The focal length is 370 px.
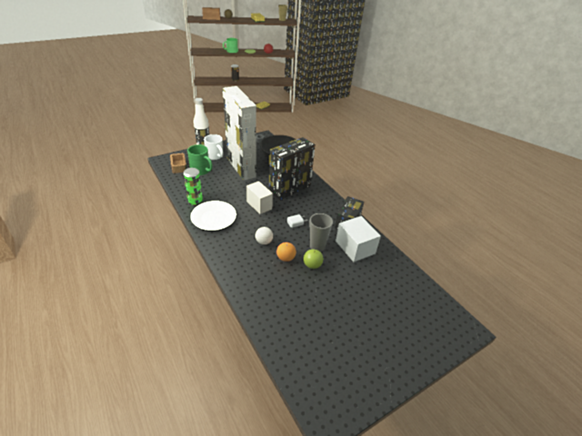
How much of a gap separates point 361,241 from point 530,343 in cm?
115.7

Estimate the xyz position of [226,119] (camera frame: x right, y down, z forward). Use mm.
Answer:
(-254, -390, 1473)

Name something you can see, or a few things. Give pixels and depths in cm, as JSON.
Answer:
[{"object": "box", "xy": [240, 132], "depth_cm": 136.9}, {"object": "ball", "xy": [264, 235], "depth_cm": 119.4}, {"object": "plate", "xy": [213, 215], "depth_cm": 132.0}, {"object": "can", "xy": [193, 186], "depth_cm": 130.3}]

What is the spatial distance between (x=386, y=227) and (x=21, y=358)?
1.902 meters

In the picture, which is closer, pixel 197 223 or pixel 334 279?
pixel 334 279

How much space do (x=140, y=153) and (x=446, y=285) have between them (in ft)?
7.291

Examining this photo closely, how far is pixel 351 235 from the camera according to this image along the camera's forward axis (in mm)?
1169

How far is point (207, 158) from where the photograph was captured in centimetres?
145.5

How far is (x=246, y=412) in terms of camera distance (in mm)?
1409

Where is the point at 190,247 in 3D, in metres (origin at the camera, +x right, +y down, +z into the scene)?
(-0.550, 0.162, 2.038)

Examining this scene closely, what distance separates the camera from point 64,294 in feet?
5.774

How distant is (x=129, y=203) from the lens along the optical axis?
2285mm

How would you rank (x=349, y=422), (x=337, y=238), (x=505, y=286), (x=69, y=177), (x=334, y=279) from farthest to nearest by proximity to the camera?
1. (x=69, y=177)
2. (x=505, y=286)
3. (x=337, y=238)
4. (x=334, y=279)
5. (x=349, y=422)

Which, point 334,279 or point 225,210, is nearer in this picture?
point 334,279

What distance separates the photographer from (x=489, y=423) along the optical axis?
4.694 ft

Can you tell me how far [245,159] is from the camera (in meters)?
1.439

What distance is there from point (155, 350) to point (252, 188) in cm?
83.2

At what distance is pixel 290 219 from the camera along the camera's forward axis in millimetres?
1299
